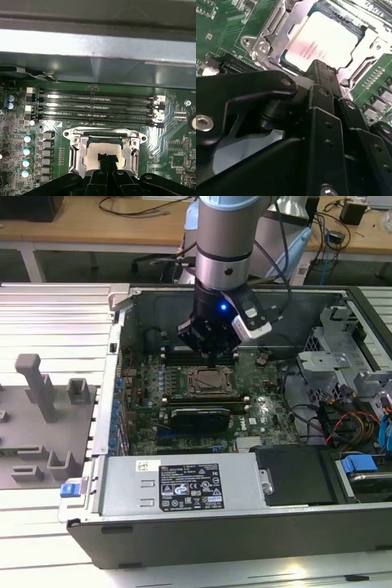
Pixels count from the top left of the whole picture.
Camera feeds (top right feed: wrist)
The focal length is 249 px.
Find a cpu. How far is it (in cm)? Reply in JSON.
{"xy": [320, 42], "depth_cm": 17.9}
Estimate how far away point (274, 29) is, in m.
0.177
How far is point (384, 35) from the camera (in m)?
0.182
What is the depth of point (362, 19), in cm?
17.6
